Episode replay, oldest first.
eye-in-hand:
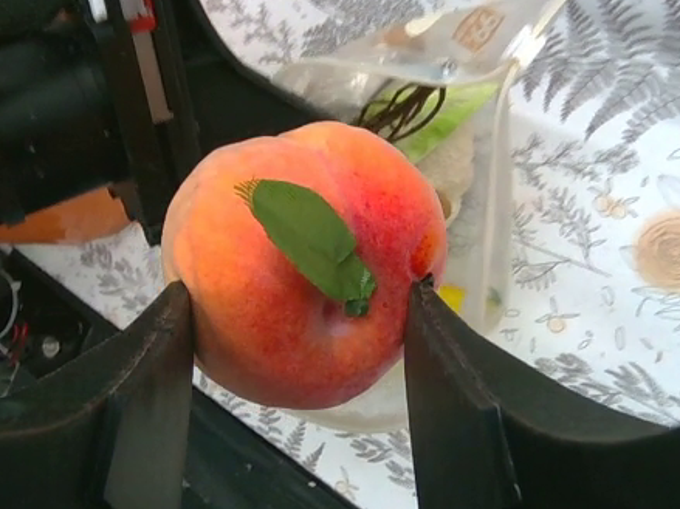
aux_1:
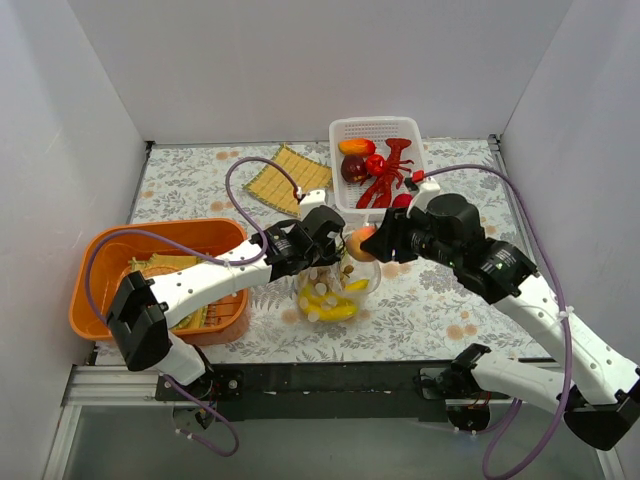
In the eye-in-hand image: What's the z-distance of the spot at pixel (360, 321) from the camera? 5.5 inches
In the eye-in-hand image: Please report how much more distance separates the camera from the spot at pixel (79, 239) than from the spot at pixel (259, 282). 13.7 inches
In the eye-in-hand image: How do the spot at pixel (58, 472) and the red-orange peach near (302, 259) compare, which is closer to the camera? the spot at pixel (58, 472)
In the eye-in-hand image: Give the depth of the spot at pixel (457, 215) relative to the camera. 15.6 inches
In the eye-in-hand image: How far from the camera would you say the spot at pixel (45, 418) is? 2.7 inches
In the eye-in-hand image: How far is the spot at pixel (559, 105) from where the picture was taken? 14.9 inches
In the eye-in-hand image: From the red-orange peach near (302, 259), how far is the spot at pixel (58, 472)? 2.8 inches
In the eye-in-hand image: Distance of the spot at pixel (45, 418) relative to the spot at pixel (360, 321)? 3.1 inches
